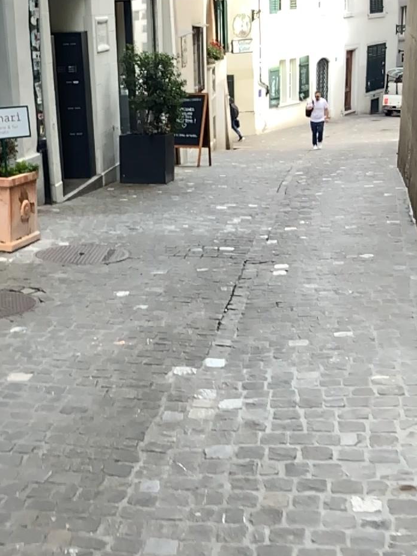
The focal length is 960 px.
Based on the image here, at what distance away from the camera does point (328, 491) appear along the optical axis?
10.4 feet

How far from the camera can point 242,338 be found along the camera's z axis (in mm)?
4840

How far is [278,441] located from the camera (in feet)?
11.8

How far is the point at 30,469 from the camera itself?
338 centimetres

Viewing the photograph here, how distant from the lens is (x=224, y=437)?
365 cm
